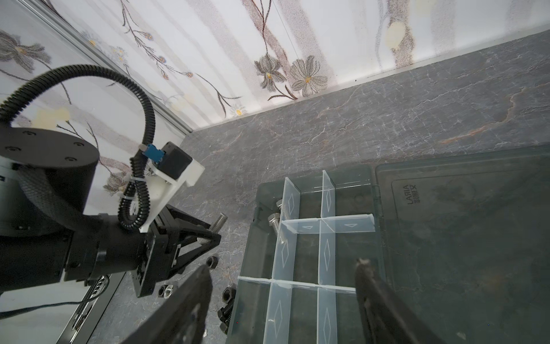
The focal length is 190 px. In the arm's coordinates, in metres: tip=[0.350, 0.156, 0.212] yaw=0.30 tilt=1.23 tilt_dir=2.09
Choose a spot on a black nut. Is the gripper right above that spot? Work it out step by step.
Black nut: at (212, 259)
Going straight down, the gripper lands at: (368, 317)
Error right in the image ~ -0.266 m
Error up in the image ~ 0.094 m
Image right, in the arm's axes = (cos(yaw), sin(yaw)) = (cos(0.30), sin(0.30)) = (0.955, 0.296)
Image up, in the arm's axes = (-sin(yaw), cos(yaw)) = (-0.296, 0.955)
Move = error right * image right + error up * image up = -0.266 * (0.955, 0.296) + 0.094 * (-0.296, 0.955) = (-0.282, 0.011) m
Goal = tip + move = (0.350, 0.156) + (-0.282, 0.011) = (0.068, 0.167) m
Length of the move = sqrt((-0.282)**2 + 0.011**2) = 0.282 m
Lined up (within 0.02 m)? 0.282 >= 0.02, so no
